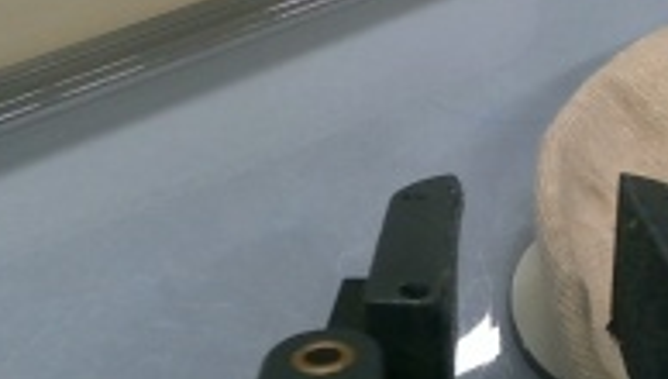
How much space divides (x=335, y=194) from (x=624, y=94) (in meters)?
0.060

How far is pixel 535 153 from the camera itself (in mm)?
154

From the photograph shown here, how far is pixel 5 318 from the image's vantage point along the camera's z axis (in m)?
0.140

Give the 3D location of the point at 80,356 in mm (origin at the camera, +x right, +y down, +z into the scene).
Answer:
(-42, 28, 135)

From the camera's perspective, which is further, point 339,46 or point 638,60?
point 339,46

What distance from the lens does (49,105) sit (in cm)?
16.5

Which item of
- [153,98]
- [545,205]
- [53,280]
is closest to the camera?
[545,205]

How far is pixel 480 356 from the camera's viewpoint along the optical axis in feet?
0.426

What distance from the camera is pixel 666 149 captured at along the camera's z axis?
131mm

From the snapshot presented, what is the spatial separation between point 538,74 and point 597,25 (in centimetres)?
2.3

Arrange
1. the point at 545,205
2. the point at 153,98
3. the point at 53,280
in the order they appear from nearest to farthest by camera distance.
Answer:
the point at 545,205
the point at 53,280
the point at 153,98

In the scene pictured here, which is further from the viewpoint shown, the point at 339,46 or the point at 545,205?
the point at 339,46

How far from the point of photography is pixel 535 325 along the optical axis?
12.8 cm

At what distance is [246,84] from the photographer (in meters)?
0.167

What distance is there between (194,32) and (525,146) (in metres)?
0.077

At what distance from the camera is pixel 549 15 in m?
0.177

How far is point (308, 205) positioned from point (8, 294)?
0.054m

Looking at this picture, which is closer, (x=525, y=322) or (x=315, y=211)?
(x=525, y=322)

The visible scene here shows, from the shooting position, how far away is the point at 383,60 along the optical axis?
0.559 feet

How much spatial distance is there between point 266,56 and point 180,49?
0.061 ft

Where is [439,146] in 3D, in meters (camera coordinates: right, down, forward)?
(0.023, -0.009, 0.157)

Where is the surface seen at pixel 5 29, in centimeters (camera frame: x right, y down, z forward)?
(-6.3, -3.1, 15.9)

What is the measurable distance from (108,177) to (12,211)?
1.8 centimetres
